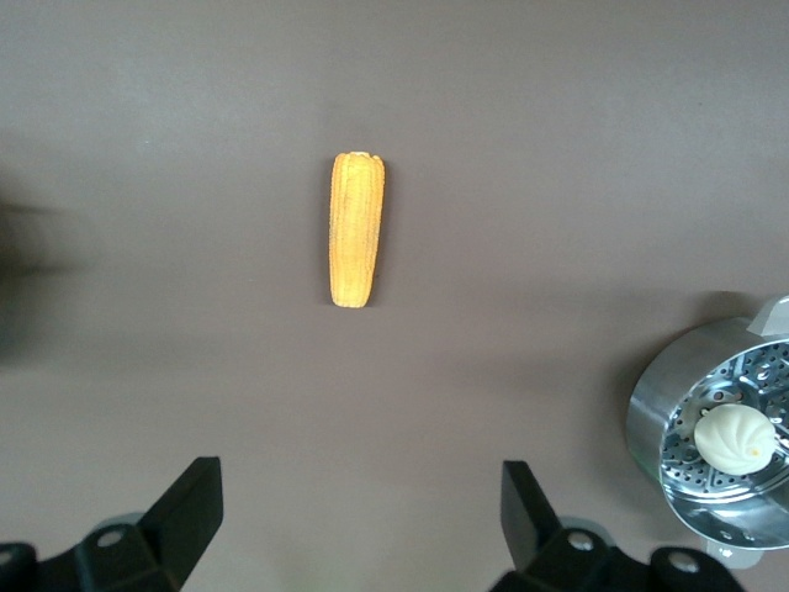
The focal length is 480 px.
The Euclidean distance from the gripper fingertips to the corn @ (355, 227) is 32.0 cm.
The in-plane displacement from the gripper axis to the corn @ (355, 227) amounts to 2.6 cm left and 9.2 cm up.
